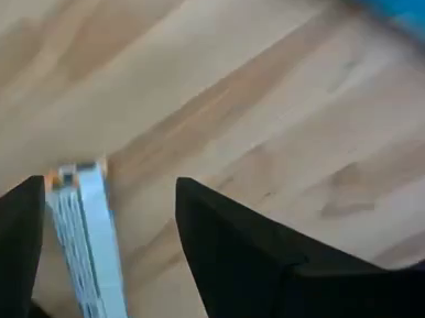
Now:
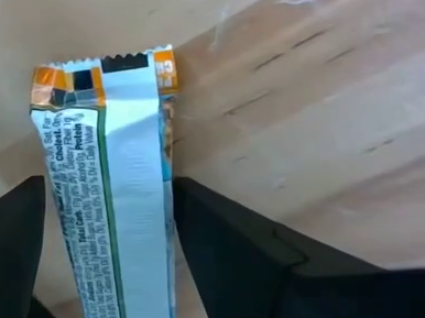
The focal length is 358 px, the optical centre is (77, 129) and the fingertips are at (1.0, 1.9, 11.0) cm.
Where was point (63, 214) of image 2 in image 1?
[64, 244]
